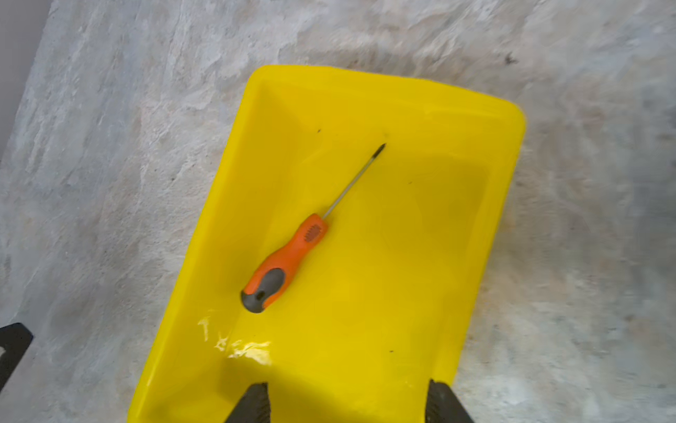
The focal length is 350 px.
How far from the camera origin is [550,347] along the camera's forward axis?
0.217 meters

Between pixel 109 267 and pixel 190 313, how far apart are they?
179 mm

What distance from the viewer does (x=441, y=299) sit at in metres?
0.242

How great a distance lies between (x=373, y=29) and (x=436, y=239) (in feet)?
0.607

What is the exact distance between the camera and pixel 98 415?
0.340 meters

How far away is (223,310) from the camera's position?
0.909 feet

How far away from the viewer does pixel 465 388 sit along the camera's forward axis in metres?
0.230

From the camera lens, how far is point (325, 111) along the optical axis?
0.834 ft

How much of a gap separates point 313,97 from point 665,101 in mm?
230

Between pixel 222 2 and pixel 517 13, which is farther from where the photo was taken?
pixel 222 2

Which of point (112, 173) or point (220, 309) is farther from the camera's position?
point (112, 173)

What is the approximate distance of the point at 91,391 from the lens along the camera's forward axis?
1.140 ft

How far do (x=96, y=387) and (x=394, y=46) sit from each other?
1.317 ft

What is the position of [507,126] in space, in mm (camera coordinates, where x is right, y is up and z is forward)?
(88, 41, 178)

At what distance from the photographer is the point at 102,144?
16.25 inches

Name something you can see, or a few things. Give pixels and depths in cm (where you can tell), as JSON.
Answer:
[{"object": "yellow bin", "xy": [385, 79]}, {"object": "screwdriver", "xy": [292, 256], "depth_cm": 27.0}]

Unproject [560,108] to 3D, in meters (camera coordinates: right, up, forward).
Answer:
(0.156, 0.067, 0.238)

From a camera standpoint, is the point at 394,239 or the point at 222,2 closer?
the point at 394,239
